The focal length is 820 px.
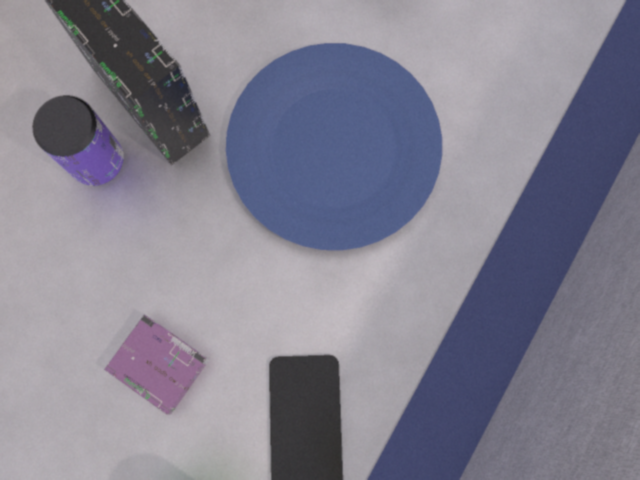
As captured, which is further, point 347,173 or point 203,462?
point 347,173

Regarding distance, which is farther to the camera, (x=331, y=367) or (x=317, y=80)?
(x=317, y=80)

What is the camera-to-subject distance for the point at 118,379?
0.876 metres

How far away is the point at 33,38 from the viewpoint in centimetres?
98.4

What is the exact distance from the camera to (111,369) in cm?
87.8

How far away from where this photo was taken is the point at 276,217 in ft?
3.034

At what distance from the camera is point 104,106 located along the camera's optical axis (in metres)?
0.967

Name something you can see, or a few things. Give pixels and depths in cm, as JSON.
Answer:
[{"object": "plate", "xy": [334, 146], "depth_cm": 95.1}, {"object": "can", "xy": [77, 140], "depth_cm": 83.1}]

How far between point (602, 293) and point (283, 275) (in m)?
0.573

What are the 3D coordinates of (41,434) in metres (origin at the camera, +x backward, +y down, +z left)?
(-0.893, 0.212, 0.303)

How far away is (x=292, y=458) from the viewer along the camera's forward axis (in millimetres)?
878

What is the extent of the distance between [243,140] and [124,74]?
212 mm

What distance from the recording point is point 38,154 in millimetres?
956

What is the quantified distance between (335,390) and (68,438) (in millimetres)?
295

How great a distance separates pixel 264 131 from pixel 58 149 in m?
0.237

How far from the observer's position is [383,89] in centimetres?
95.8

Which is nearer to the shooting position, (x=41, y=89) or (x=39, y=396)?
(x=39, y=396)

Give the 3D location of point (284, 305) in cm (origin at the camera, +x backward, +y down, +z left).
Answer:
(-91.9, 7.3, 4.0)
